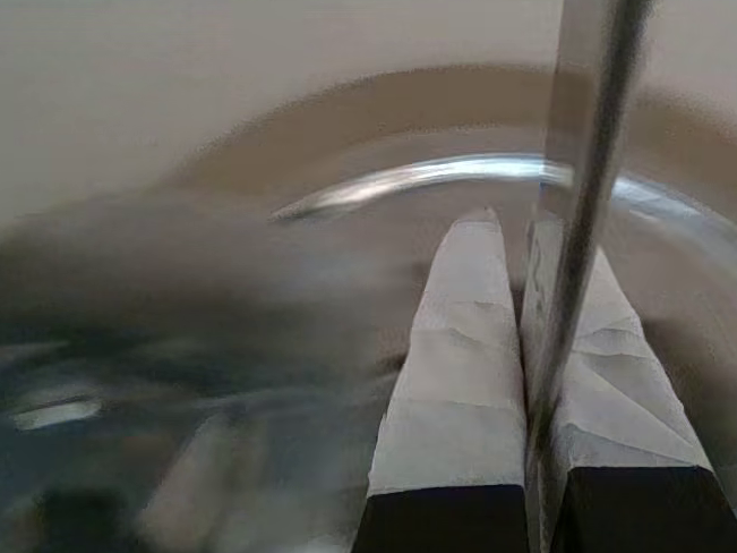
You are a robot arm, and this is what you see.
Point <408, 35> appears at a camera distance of 29.9 centimeters.
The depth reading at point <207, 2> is 31.1 centimeters.
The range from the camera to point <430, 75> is 29.2 centimeters.
